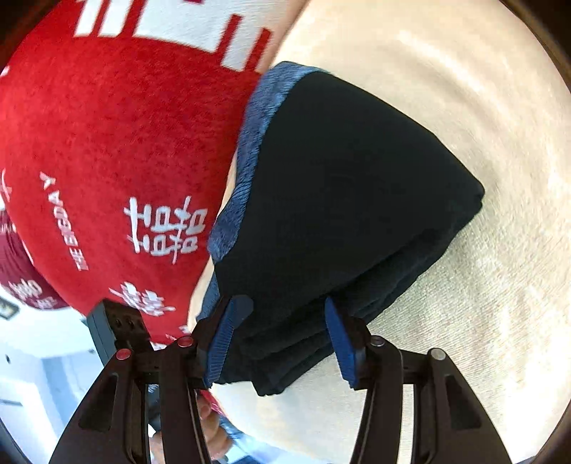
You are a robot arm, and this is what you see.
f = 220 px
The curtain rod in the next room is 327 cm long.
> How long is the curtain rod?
327 cm
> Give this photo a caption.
A gripper reaches toward folded dark fabric lying on a cream sheet.
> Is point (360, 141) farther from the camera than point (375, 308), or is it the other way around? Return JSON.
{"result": "point (375, 308)"}
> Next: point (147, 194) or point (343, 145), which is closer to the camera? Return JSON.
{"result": "point (343, 145)"}
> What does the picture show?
A wrist or hand-held camera view shows black gripper jaws by a dark folded cloth on a cream sheet, with red patterned fabric alongside.
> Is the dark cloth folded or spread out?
Folded
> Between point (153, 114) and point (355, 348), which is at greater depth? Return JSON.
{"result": "point (153, 114)"}
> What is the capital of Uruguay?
Montevideo
